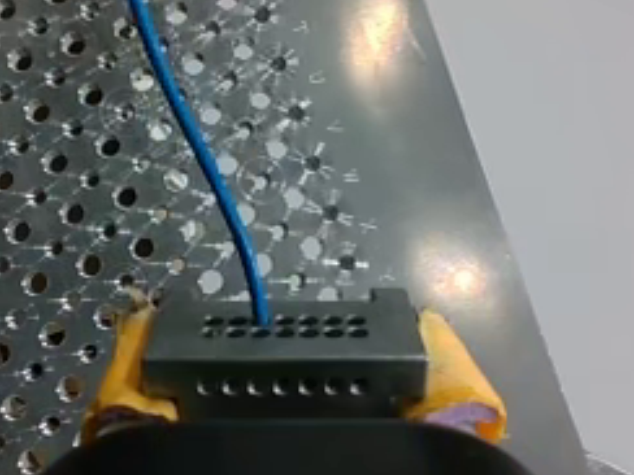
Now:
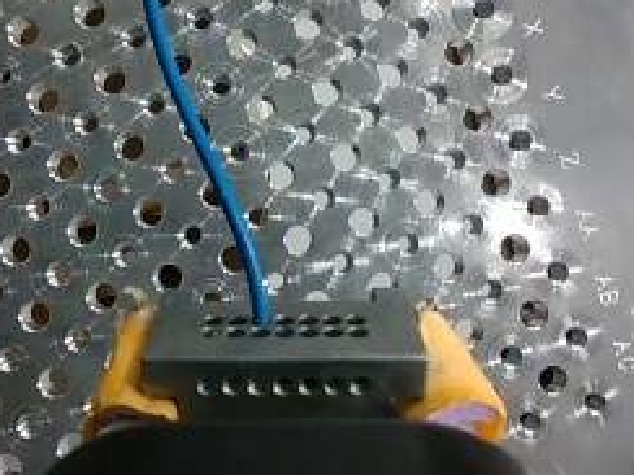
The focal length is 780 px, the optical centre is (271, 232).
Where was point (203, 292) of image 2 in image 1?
hidden
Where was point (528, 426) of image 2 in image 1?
out of view
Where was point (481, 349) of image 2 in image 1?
hidden
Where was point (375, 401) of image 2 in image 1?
on the gripper
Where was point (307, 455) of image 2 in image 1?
on the gripper
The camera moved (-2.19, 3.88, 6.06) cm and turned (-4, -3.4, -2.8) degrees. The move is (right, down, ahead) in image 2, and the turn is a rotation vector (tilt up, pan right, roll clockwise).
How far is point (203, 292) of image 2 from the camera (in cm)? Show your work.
Same point in image 1: hidden, so can't triangulate
Depth by eye ≈ 22.9 cm
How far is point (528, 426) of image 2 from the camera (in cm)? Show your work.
Same point in image 1: out of view, so can't triangulate
Depth by eye ≈ 23.2 cm
